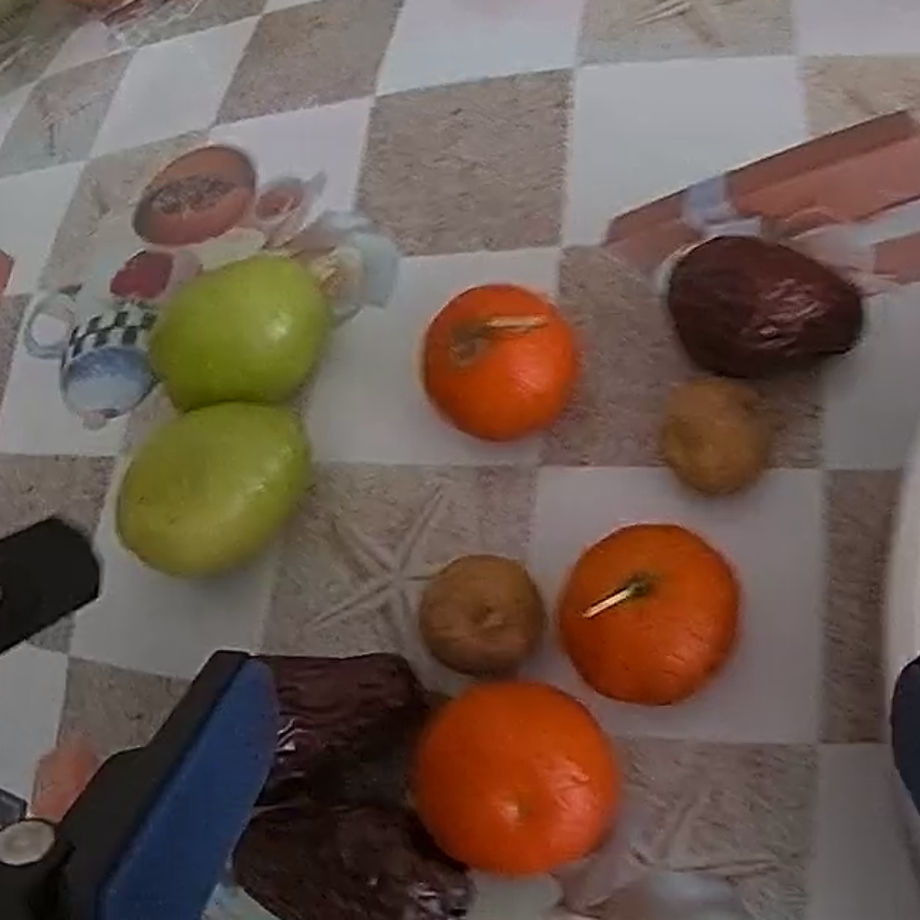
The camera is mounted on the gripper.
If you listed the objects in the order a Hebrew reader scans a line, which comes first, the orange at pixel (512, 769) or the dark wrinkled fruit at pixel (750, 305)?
The dark wrinkled fruit.
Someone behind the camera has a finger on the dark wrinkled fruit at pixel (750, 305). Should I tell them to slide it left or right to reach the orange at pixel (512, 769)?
Left.
